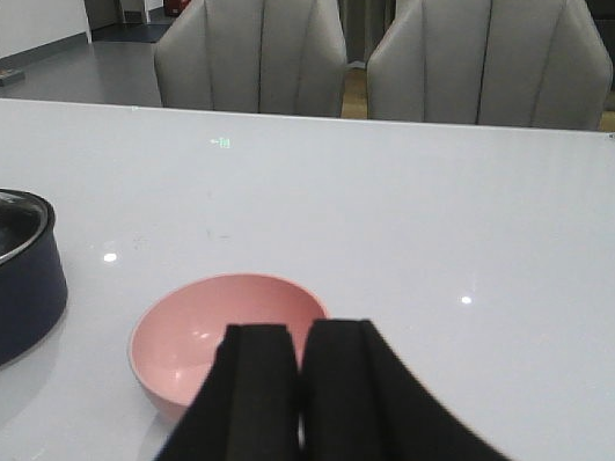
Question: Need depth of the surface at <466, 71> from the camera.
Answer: 126cm

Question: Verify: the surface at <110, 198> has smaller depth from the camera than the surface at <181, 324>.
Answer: no

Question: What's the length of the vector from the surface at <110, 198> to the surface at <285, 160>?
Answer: 24cm

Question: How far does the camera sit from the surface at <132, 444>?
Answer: 37cm

